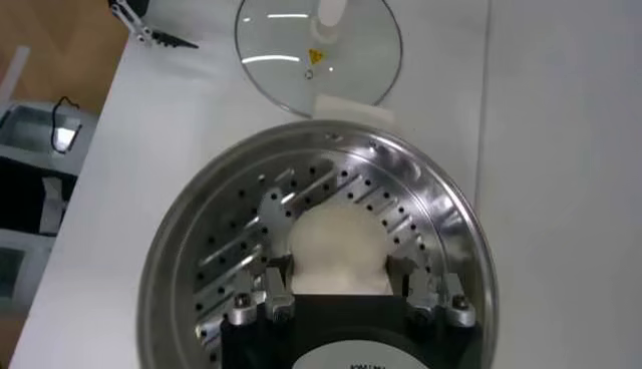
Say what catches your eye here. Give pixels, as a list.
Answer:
- bun [338, 251]

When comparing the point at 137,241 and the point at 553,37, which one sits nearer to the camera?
the point at 137,241

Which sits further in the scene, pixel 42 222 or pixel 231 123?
pixel 42 222

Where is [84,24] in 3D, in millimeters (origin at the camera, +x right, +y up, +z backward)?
(-857, 576, -1162)

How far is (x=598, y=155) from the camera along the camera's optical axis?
61.4 cm

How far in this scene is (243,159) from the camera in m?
0.293

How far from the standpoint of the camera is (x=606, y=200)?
59.3 centimetres

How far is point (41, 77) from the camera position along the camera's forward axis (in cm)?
110.0

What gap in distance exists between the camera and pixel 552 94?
24.57 inches

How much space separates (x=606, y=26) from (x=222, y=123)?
81.1 centimetres

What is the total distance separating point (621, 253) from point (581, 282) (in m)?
0.105

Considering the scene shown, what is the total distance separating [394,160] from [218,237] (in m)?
0.192

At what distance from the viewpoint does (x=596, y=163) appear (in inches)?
23.96

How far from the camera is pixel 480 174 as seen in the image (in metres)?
0.555

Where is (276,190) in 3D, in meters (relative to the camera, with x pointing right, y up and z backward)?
(-0.050, -0.004, -0.341)

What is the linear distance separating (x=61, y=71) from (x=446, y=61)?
1246 mm

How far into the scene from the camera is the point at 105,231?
44.6 cm

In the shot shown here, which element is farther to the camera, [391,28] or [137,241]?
[391,28]
